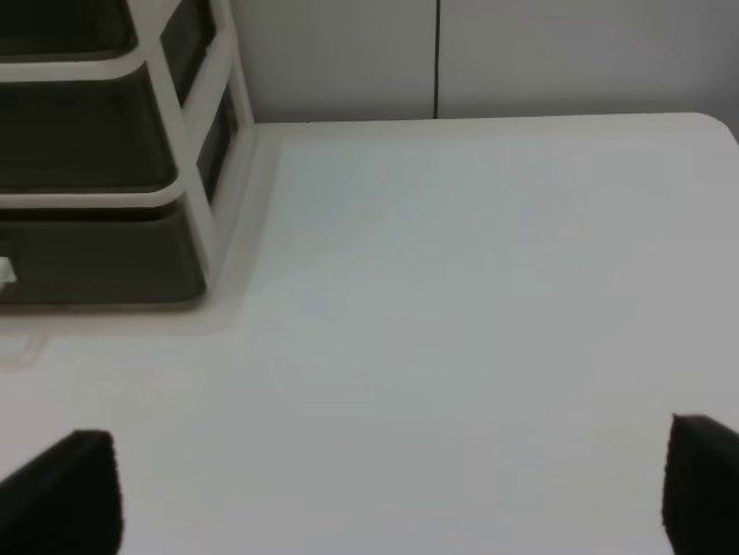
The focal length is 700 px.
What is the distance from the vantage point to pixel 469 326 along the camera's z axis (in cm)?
48.8

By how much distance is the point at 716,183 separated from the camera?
601 millimetres

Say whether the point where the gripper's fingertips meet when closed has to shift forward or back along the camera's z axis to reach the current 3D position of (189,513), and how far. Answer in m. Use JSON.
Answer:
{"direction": "forward", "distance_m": 0.274}

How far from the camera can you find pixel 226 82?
61.1cm

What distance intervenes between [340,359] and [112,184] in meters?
0.181

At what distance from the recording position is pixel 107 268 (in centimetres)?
47.8

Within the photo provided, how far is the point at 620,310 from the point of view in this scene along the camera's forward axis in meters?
0.498

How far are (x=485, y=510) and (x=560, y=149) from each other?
0.363 meters

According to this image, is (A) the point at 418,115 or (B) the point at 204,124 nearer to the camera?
(B) the point at 204,124

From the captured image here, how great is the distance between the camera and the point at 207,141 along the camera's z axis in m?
0.546

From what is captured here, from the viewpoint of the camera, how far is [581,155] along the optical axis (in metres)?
0.632

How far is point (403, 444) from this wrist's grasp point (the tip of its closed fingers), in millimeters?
311

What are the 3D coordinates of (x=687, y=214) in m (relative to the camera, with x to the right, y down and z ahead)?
(0.254, -0.052, 0.571)

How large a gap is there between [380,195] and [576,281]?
0.587ft

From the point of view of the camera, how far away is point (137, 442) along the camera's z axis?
1.399ft

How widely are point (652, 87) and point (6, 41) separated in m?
0.567

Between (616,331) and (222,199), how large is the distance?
1.044 feet

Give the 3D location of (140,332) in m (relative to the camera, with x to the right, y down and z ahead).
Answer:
(-0.161, 0.037, 0.490)

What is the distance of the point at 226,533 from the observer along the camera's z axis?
0.386 metres

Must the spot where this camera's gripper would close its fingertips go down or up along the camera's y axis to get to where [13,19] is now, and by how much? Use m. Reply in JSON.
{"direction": "up", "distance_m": 0.165}

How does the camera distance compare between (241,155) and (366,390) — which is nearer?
(366,390)

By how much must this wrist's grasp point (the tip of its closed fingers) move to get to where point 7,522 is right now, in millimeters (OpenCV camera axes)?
(-47, 0, -33)

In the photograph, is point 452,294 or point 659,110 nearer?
point 452,294

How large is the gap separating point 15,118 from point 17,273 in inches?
4.82

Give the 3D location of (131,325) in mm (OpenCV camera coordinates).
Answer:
(-168, 33, 495)
